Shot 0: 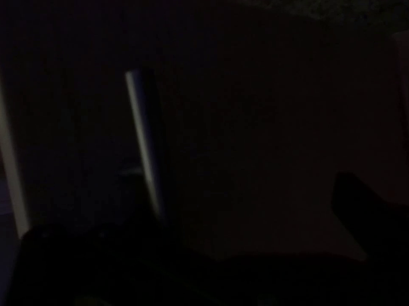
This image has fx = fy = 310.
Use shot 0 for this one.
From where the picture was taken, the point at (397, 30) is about 64.2 cm away.
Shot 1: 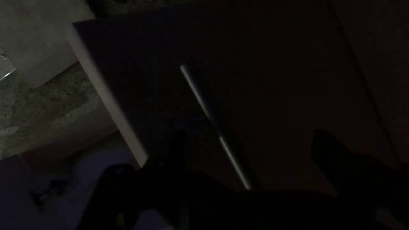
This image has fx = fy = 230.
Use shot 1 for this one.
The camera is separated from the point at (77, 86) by 84.7 cm.
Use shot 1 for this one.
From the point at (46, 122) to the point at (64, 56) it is 31.1 cm.
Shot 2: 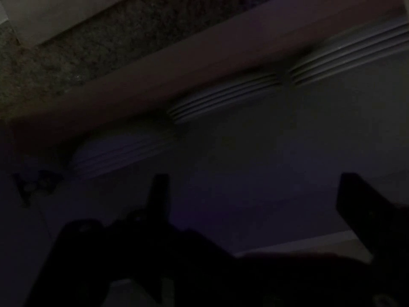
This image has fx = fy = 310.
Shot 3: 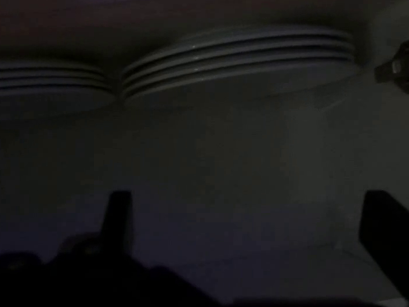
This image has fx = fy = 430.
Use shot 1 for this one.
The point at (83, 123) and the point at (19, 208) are 24.2 cm apart.
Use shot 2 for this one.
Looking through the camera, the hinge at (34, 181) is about 56.5 cm away.
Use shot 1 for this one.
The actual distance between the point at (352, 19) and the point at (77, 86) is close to 84.2 cm.
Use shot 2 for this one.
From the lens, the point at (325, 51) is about 43.9 cm away.
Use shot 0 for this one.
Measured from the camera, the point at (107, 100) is 14.7 cm away.
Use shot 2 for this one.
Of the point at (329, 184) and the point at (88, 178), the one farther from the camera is the point at (329, 184).
